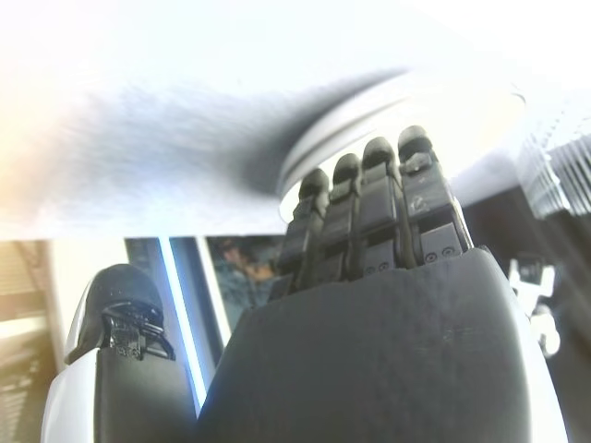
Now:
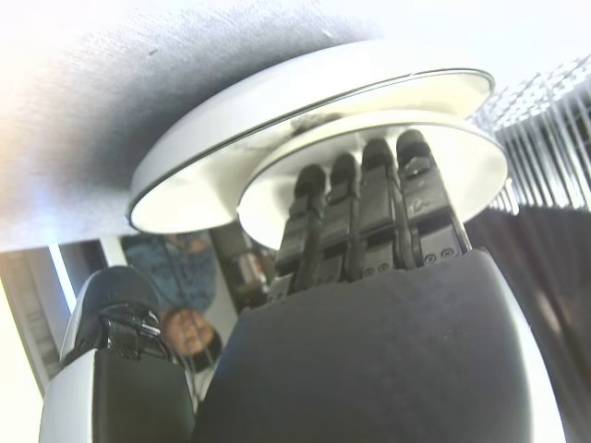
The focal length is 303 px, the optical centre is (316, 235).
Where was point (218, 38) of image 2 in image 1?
[350, 71]
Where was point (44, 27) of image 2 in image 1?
[278, 68]
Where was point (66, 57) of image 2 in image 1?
[279, 84]
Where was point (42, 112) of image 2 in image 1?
[251, 117]
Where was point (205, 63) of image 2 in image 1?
[339, 86]
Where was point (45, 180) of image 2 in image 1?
[225, 168]
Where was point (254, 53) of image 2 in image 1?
[366, 80]
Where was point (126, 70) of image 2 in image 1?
[300, 92]
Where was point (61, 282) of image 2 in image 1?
[171, 284]
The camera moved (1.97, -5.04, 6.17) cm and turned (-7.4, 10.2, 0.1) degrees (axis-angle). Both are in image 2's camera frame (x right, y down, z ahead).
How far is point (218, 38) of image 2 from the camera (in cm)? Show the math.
Match in image 1: (350, 71)
Lens distortion: small
With the camera's turn undone = (350, 71) rotated by (7.4, -10.2, -0.1) degrees = (296, 17)
Shift in x = 296 - 218 = 78 px
Pixels from centre = 296 - 316 = -20 px
Depth = (focal length × move right - pixels from centre × move ahead) / shift = (303 × 1.97 - (-20) × 6.17) / 78 = (596.91 - (-123.4)) / 78 = 720.31 / 78 = 9.2 cm
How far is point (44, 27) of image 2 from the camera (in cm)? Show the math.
Match in image 1: (278, 68)
Lens distortion: too large to triangulate
Estimated depth ≈ 6.7 cm
